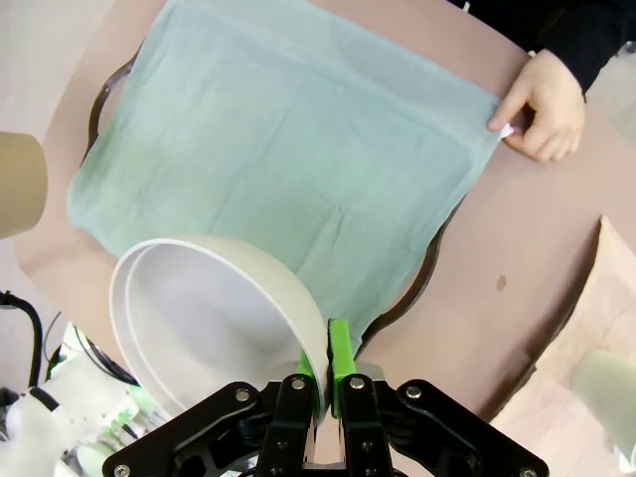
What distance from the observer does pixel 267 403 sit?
0.10 meters

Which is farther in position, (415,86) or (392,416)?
(415,86)

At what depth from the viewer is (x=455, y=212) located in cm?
33.6

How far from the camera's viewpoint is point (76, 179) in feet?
1.21

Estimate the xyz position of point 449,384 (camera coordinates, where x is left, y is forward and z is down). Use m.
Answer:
(-0.144, 0.373, 0.157)

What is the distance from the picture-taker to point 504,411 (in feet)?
1.12

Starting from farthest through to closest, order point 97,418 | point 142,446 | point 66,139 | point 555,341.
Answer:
point 97,418
point 66,139
point 555,341
point 142,446

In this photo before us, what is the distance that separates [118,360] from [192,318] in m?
0.34

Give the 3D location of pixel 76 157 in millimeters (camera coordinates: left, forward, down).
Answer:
(326, 389, -117)

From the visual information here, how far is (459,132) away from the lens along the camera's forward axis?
13.09 inches

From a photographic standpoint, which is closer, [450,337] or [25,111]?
[450,337]

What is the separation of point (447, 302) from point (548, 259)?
4.95 inches

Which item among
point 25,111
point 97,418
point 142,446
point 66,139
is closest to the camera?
point 142,446

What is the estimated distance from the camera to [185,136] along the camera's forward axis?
0.36 metres

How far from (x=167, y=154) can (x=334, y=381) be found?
34.1 centimetres

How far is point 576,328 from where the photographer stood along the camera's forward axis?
0.33m

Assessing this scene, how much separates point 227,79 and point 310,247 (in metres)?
0.20

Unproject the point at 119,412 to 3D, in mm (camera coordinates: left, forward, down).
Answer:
(365, 530, 300)

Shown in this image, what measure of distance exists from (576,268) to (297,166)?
333 millimetres

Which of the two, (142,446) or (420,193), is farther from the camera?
(420,193)

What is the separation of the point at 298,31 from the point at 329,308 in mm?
301

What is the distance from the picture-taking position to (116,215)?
37.7cm

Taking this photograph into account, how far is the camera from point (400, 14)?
1.082ft
